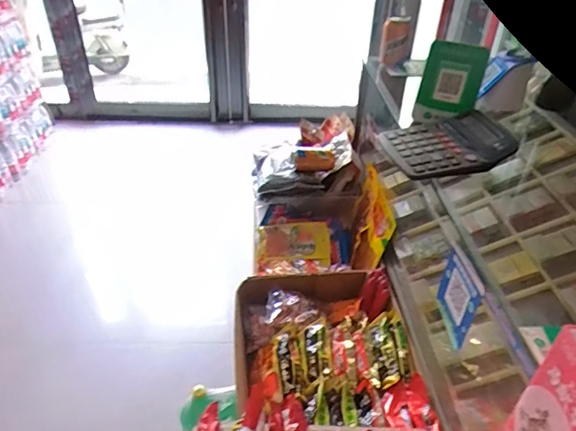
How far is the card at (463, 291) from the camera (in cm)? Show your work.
Endpoints: (454, 244), (458, 350)
True size ≈ 15.7 cm
Size in the image = √((458 - 454)² + (350 - 244)²) = 106 px
Focal length ≈ 460 px
Distance from the camera = focal length · true size / size in the image = 460 · 15.7 / 106 = 68.1 cm
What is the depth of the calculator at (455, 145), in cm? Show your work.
Endpoints: (392, 161), (511, 133)
True size ≈ 21.5 cm
Size in the image = √((511 - 392)² + (161 - 133)²) = 122 px
Distance from the camera = focal length · true size / size in the image = 460 · 21.5 / 122 = 81.1 cm
